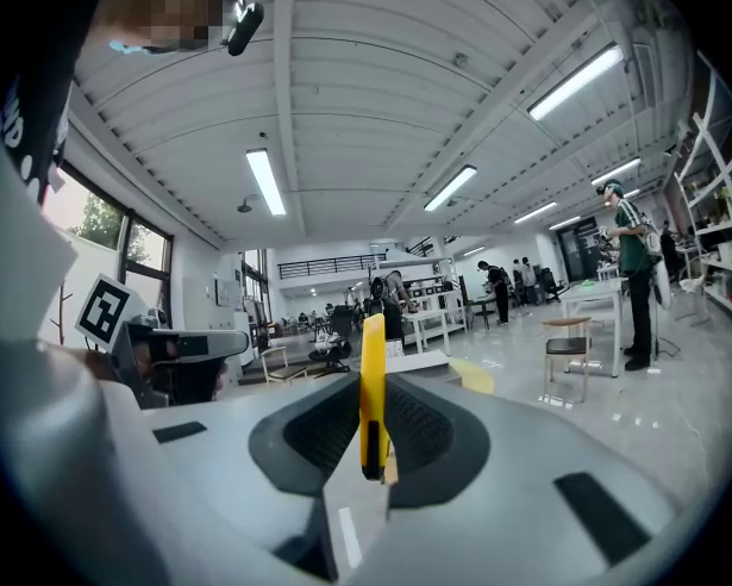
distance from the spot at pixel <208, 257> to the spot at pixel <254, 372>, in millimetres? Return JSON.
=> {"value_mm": 2444}
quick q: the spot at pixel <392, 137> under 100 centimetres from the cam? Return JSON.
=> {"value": false}
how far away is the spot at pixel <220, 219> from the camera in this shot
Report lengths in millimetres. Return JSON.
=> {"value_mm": 2655}
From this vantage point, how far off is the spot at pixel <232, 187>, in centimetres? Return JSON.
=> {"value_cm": 199.8}
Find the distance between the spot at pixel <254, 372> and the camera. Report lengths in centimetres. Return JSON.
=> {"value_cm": 301.5}
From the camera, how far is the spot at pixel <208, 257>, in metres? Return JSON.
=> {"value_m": 2.897}
